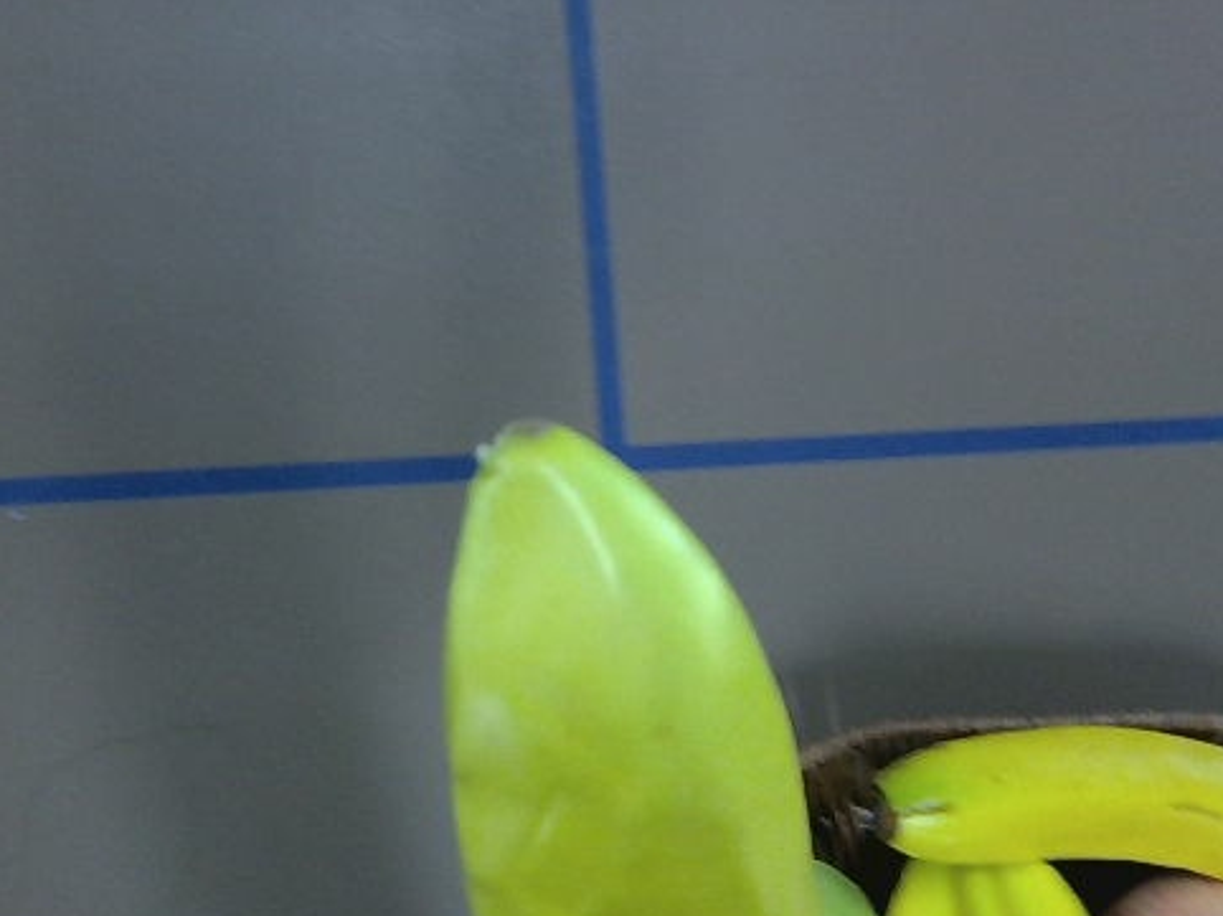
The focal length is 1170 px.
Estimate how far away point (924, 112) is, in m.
0.448
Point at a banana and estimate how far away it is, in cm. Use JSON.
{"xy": [627, 798], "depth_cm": 12.7}
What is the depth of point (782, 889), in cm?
13.4
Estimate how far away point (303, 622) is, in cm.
43.9
